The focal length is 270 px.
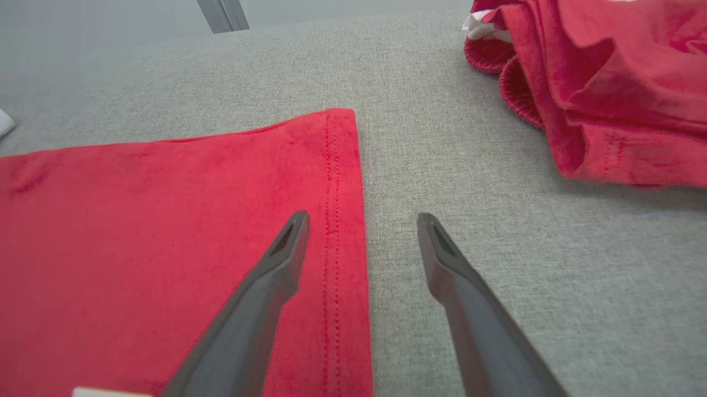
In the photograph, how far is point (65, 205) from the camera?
0.142 meters

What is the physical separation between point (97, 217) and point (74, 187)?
31 mm

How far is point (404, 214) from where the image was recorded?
0.130m

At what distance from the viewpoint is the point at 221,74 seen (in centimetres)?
20.9

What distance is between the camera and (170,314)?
112 mm

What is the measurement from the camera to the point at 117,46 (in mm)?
537

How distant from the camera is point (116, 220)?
0.448 ft

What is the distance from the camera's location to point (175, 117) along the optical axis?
0.181 meters

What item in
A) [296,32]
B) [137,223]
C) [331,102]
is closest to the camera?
[137,223]

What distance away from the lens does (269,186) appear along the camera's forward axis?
0.463 ft

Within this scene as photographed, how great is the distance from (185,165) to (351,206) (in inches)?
3.89

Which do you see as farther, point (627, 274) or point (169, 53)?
point (169, 53)

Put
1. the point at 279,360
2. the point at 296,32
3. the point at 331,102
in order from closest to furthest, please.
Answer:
1. the point at 279,360
2. the point at 331,102
3. the point at 296,32

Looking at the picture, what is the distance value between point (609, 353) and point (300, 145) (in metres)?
0.160

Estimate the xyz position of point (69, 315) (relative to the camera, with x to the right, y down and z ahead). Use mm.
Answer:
(-125, 52, 113)

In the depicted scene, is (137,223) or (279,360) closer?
(279,360)

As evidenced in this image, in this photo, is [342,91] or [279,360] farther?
[342,91]

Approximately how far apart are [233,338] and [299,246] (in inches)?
1.39

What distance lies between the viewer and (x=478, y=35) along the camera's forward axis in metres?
0.172

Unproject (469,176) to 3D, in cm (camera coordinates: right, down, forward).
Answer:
(5.9, -1.0, 13.9)

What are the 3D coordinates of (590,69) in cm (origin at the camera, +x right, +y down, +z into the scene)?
(9.3, -5.0, 10.4)

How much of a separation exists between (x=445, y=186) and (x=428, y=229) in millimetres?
50

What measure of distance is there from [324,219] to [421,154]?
6.4 cm
